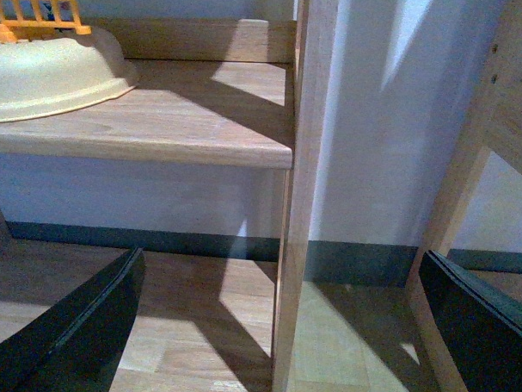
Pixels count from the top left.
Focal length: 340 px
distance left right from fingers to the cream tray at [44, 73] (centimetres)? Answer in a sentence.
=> Centering the tool tip on the cream tray at [44, 73] calls for a sideways translation of 17.3 centimetres left.
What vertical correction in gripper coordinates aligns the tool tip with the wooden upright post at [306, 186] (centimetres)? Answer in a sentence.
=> The up/down offset of the wooden upright post at [306, 186] from the tool axis, in the tool frame, is 5.3 centimetres down.
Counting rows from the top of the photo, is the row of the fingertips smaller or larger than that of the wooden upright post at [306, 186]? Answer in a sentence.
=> The row number is larger for the fingertips.
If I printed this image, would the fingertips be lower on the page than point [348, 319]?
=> No.
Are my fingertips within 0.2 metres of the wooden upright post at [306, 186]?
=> yes
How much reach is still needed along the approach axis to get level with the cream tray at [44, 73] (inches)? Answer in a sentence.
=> Projected onto the approach axis, the distance from the fingertips to the cream tray at [44, 73] comes to 8.1 inches.
